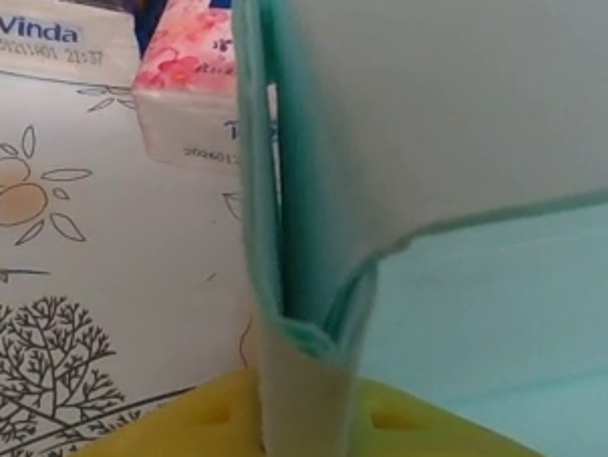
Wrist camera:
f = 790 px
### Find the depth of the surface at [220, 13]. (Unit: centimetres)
17.0

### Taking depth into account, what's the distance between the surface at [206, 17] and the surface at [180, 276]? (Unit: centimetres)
5.7

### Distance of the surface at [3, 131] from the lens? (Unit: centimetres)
18.4

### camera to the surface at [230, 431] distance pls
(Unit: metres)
0.079

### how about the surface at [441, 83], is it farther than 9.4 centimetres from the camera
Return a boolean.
False

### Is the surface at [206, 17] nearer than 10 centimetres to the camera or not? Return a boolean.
False

